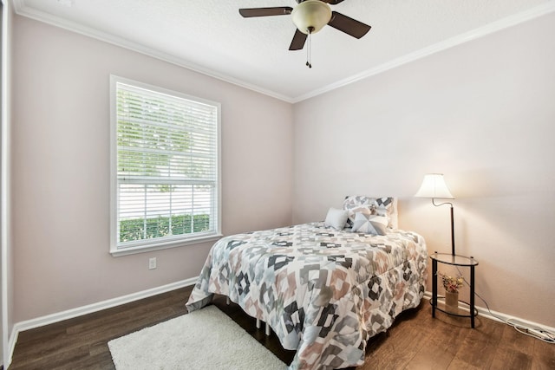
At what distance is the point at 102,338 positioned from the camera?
198 centimetres

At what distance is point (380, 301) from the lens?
1882 mm

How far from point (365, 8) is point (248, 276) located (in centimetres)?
244

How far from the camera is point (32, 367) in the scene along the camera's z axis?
166cm

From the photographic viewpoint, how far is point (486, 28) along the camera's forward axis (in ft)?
7.70

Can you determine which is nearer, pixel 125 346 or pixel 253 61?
pixel 125 346

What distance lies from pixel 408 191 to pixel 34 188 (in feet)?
12.3

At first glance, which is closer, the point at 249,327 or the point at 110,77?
the point at 249,327

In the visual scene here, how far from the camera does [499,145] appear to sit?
2.32 meters

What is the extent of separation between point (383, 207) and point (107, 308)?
3104 millimetres

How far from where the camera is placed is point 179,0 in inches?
79.5

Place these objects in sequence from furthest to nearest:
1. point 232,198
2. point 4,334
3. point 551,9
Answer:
point 232,198, point 551,9, point 4,334

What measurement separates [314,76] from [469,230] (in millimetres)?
2608

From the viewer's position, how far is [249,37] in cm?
252

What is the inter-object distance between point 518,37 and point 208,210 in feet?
12.1

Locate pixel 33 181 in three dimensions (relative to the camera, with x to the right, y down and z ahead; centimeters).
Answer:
(-213, -3, 215)

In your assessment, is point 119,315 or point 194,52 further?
point 194,52

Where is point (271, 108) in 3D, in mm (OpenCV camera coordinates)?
(-93, -1254, 4059)

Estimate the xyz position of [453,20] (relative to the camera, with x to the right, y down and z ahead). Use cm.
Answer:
(161, -151, 226)

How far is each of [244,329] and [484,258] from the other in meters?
2.35

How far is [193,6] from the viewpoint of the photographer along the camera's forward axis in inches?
82.2

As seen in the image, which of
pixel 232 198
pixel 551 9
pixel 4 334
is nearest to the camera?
pixel 4 334

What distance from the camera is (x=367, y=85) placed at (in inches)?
131
